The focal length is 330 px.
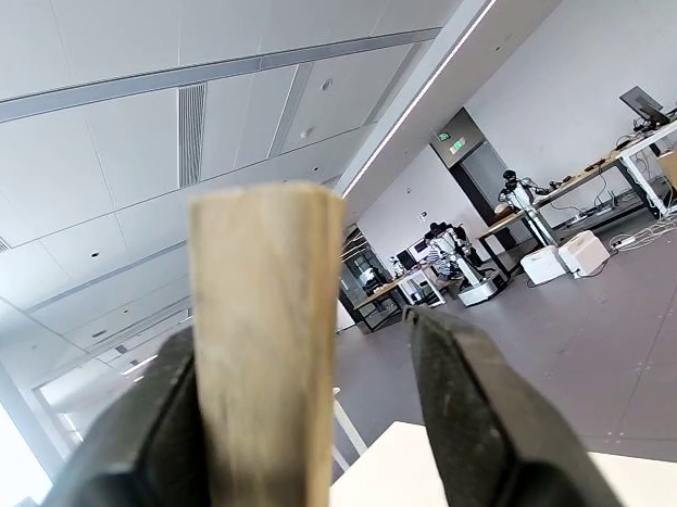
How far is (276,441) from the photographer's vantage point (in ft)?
0.194

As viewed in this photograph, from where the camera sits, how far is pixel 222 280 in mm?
61

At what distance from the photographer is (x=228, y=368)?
60mm

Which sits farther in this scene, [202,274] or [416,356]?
[416,356]

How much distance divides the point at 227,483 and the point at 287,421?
18mm

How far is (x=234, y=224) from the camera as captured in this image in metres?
0.061

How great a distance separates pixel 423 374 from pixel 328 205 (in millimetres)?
50

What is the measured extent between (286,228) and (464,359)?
0.043 metres

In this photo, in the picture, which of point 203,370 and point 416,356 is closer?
point 203,370

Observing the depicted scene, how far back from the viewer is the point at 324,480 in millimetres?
67

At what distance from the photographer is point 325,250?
0.209ft

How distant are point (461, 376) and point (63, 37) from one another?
2.134 metres

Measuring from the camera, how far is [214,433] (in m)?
0.061

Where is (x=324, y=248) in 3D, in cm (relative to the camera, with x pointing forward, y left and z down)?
(6.4, 0.3, -0.1)

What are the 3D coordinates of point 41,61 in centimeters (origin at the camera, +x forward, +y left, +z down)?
(152.4, 133.6, -86.6)

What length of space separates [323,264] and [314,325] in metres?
0.012

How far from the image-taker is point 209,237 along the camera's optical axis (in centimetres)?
6.1

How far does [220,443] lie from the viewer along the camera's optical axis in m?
0.060

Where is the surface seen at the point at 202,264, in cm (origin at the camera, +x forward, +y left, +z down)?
(6.2, 2.5, 0.2)

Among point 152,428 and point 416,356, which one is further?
point 416,356
